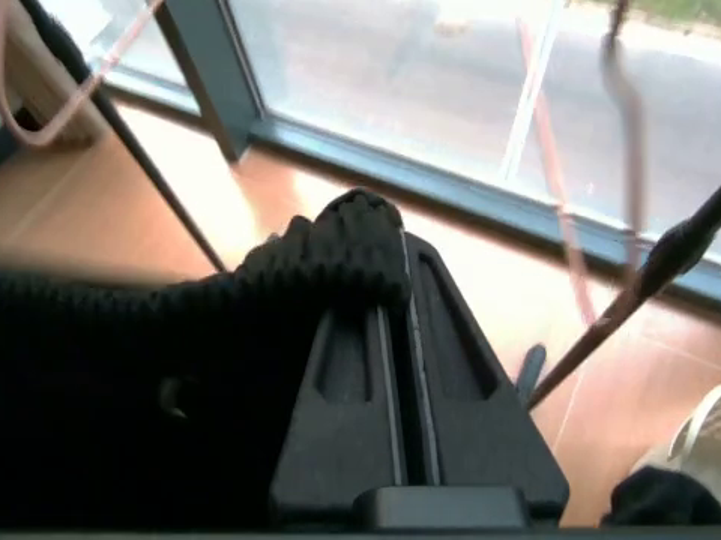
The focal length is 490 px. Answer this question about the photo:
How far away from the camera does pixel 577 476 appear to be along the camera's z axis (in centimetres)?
103.5

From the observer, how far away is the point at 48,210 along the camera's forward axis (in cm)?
145.1

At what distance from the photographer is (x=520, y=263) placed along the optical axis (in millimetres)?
1269

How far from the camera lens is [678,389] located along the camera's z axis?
109.3 centimetres

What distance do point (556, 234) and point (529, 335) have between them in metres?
0.278

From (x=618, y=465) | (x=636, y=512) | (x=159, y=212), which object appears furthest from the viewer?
(x=159, y=212)

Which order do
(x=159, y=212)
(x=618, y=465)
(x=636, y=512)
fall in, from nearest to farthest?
(x=636, y=512), (x=618, y=465), (x=159, y=212)

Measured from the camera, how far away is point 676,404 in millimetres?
1081

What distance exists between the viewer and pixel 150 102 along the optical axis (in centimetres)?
159.5

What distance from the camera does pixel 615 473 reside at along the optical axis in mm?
1031

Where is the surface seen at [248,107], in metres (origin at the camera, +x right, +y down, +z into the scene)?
(-0.340, -0.495, 1.473)

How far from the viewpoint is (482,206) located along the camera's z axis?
1327mm

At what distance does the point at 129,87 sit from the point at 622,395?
1.699m

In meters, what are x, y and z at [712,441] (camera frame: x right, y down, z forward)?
(0.656, 0.321, 0.910)

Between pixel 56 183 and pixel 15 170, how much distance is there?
6.78 inches

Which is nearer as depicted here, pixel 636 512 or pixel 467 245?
pixel 636 512

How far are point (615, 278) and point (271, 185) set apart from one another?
0.960m

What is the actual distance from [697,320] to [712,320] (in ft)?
0.103

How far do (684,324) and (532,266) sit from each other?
0.364 m

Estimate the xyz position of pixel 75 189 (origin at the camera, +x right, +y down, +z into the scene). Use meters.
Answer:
(-0.878, -0.248, 1.476)

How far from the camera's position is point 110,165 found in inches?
59.25

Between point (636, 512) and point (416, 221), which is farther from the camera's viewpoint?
point (416, 221)

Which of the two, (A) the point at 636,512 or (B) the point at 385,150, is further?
(B) the point at 385,150
